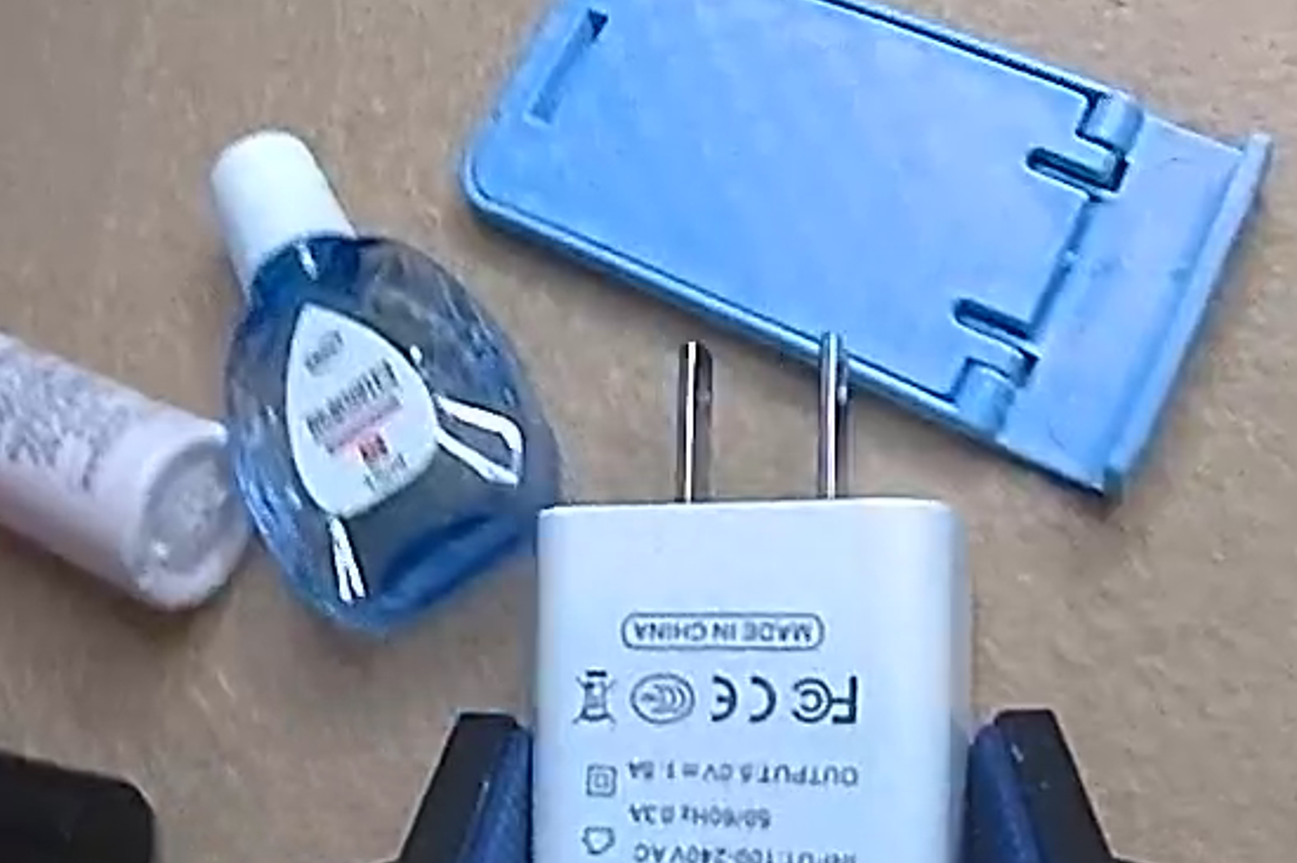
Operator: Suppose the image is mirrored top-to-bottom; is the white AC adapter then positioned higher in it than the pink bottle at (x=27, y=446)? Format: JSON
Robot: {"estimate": "yes"}
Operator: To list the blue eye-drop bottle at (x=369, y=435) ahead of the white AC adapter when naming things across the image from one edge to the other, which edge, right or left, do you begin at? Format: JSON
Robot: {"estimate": "left"}
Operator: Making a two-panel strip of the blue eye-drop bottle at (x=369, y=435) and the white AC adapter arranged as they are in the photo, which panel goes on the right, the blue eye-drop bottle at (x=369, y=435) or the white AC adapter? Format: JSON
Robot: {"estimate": "the white AC adapter"}
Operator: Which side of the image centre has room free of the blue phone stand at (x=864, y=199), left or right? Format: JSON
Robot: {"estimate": "left"}
